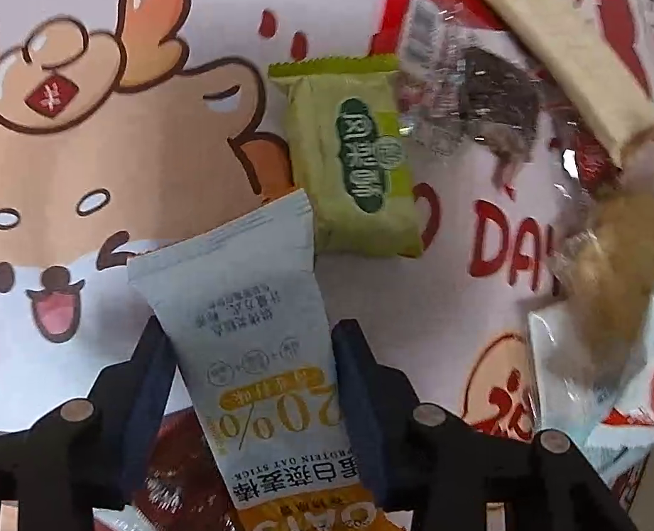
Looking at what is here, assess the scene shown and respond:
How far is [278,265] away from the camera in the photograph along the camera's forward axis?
0.113 metres

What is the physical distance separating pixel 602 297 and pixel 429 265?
0.080 meters

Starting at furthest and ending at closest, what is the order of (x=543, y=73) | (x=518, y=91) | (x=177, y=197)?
(x=543, y=73)
(x=518, y=91)
(x=177, y=197)

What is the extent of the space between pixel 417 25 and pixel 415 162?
62mm

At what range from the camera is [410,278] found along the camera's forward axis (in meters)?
0.164

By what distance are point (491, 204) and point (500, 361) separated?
68mm

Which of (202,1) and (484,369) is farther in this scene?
(484,369)

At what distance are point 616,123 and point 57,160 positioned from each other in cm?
21.9

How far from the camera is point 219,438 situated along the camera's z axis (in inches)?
4.53

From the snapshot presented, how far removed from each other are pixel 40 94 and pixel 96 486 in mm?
127

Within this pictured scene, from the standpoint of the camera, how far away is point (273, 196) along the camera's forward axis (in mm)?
146

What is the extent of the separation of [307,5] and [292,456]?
0.161 metres

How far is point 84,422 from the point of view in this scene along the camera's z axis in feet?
0.234

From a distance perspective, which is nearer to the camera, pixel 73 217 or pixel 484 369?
pixel 73 217

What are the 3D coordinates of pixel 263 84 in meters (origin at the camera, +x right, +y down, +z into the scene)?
(-0.021, -0.064, 0.145)

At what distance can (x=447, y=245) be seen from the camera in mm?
170

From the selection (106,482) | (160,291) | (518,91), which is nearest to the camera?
(106,482)

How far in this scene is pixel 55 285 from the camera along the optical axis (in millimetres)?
121

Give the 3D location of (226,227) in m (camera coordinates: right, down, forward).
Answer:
(-0.026, -0.010, 0.111)

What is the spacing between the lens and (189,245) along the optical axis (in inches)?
4.34

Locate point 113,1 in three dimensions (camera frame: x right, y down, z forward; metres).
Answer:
(-0.075, -0.098, 0.125)

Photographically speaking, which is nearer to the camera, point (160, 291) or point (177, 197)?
point (160, 291)

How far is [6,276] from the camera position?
0.114 metres
